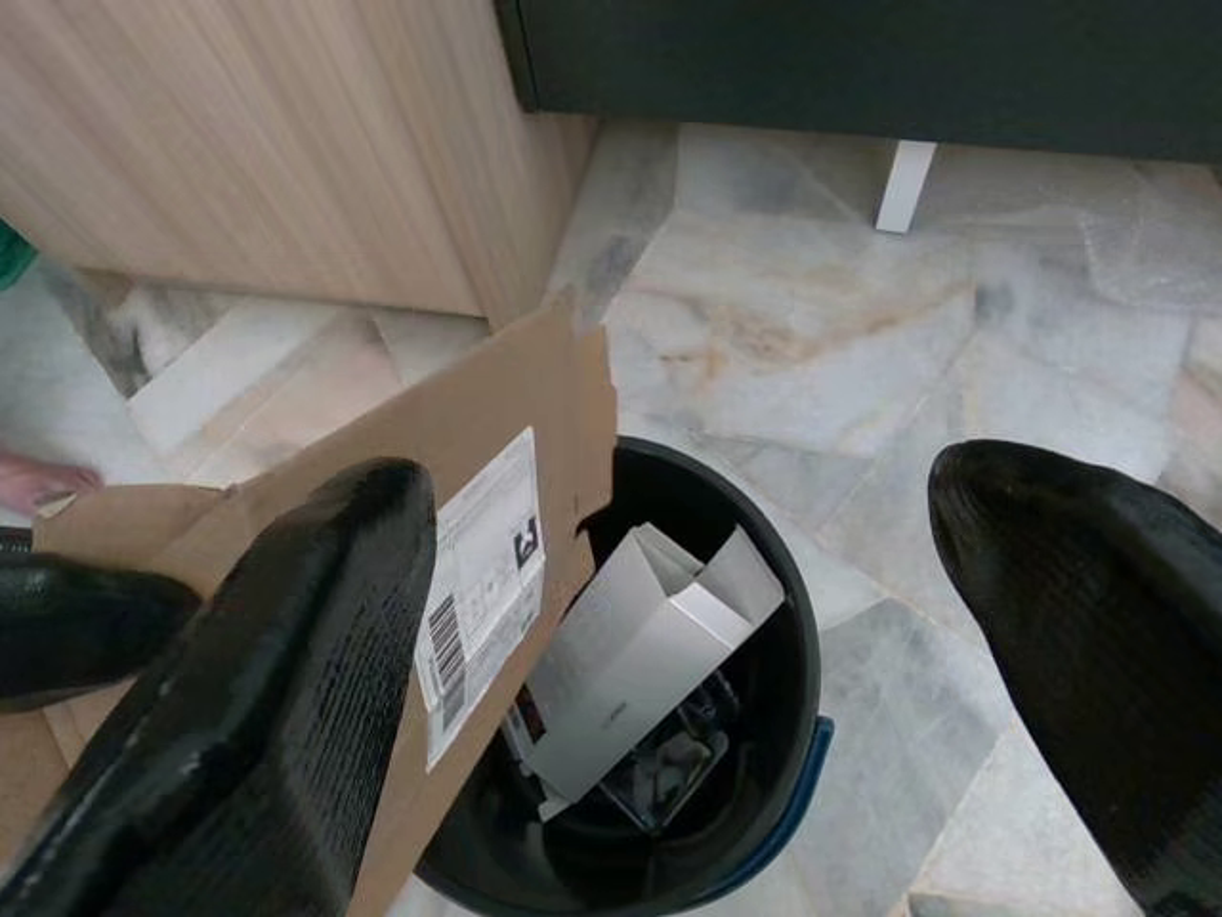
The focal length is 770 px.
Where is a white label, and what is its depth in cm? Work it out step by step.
Position in the image: (478, 585)
Endpoints: (463, 724), (509, 443)
Size in pixels = sqrt((509 - 463)**2 + (724 - 443)**2) = 285 px
Physical size ~ 11.2 cm
Distance = focal length * physical size / size in pixels = 770 * 11.2 / 285 = 30.3 cm
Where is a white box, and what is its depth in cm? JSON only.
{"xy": [642, 650], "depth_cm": 52.6}
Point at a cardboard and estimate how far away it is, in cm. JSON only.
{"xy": [518, 409], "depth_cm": 29.9}
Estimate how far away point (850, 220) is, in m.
0.904
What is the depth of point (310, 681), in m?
0.061
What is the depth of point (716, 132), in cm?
98.2
